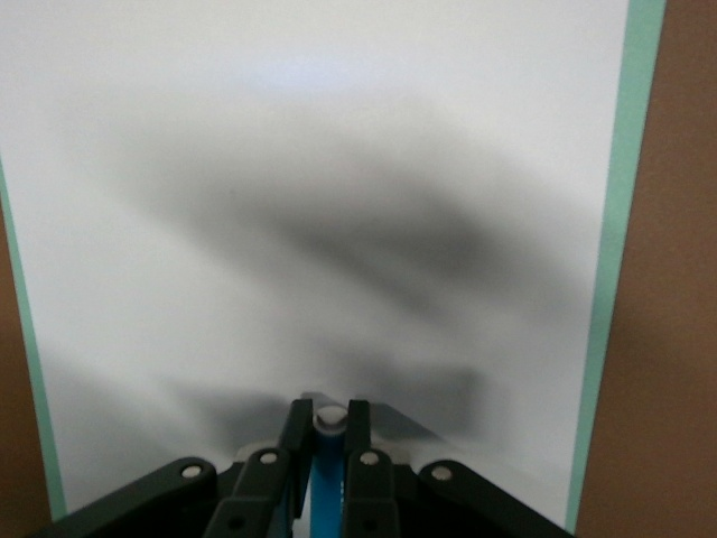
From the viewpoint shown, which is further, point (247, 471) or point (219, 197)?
point (219, 197)

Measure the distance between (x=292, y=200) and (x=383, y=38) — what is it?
0.194ft

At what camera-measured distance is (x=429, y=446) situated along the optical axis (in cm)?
16.6

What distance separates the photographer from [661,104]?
13.3 centimetres

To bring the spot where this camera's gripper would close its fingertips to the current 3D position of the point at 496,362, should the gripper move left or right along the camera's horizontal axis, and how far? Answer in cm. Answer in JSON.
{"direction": "right", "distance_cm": 6.0}

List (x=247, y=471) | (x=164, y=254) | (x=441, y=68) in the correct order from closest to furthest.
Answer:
(x=247, y=471) → (x=441, y=68) → (x=164, y=254)

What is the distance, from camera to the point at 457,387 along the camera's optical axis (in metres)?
0.159

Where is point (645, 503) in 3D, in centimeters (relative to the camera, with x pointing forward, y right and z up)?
(16.4, 10.8, -8.9)

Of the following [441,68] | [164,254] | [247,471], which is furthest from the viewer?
[164,254]

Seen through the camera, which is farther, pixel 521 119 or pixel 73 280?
pixel 73 280

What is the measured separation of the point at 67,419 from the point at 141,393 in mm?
37

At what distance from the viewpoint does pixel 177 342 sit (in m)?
0.166

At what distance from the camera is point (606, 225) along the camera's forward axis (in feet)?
0.466

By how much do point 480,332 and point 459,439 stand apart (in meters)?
0.044

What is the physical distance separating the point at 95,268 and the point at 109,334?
2.7cm

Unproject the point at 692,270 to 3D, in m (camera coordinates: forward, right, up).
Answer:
(0.143, 0.111, 0.000)

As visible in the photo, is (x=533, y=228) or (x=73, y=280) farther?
(x=73, y=280)

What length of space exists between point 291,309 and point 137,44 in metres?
0.104

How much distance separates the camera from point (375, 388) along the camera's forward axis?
16.2cm

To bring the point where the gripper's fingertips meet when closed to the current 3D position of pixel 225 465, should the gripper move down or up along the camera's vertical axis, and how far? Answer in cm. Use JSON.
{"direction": "down", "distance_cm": 2.0}

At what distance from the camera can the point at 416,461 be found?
6.61 inches

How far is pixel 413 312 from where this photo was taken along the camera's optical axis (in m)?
0.154

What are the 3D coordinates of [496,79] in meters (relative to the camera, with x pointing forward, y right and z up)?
(0.135, 0.043, 0.060)

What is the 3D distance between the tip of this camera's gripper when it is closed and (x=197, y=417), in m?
0.055

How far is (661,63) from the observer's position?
13.1 centimetres

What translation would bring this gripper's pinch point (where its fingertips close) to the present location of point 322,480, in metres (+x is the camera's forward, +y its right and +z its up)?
(-0.009, -0.003, -0.015)

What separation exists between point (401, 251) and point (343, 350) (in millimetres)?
43
